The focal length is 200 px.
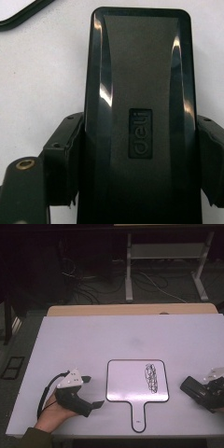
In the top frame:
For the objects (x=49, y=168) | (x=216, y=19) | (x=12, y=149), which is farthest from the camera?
(x=216, y=19)

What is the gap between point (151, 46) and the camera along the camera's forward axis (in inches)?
3.20

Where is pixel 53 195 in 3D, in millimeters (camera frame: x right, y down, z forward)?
(-19, 27, 66)

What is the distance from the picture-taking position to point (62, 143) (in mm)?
66

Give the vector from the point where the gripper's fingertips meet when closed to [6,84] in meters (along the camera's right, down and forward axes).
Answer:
(-0.073, -0.023, 0.007)

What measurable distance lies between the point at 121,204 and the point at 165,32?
6.9 cm

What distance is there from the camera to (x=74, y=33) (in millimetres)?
127

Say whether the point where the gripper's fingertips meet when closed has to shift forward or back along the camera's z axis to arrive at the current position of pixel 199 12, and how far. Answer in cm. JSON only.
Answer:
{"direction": "forward", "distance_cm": 2.0}

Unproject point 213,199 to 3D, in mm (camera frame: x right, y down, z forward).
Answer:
(34, 29, 67)

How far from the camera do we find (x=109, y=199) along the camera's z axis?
2.83 inches

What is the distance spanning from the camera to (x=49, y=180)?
0.065 m

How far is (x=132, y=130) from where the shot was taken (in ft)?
0.248

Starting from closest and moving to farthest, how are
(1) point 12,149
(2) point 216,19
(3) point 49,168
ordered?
(3) point 49,168 < (1) point 12,149 < (2) point 216,19

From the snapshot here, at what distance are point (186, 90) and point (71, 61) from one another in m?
0.073

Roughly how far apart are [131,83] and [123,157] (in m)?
0.028

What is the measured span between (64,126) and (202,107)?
0.082 meters

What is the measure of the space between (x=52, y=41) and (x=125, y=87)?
7.1 cm

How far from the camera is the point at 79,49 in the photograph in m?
0.124

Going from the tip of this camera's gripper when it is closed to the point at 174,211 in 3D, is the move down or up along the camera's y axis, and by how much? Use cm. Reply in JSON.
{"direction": "down", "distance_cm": 2.9}

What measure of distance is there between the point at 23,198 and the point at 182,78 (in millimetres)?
66

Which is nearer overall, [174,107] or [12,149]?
[174,107]

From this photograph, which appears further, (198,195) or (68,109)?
(68,109)

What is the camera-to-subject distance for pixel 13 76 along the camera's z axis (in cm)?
12.0

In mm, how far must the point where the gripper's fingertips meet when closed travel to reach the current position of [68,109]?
36

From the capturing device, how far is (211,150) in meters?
0.069

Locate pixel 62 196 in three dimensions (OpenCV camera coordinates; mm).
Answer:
(-16, 28, 66)

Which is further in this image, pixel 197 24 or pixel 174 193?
pixel 197 24
